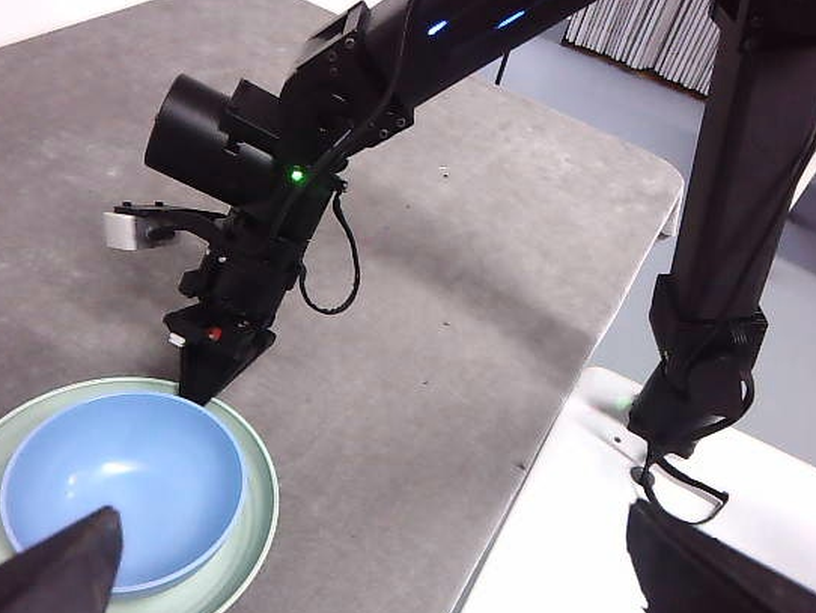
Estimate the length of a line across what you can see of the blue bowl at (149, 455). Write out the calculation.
True size ≈ 13.7 cm
Opposite edges: (25, 440), (228, 531)
Size in the image = √((228 - 25)² + (531 - 440)²) = 222 px
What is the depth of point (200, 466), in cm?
47.0
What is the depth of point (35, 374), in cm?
51.9
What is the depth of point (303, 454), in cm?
51.3
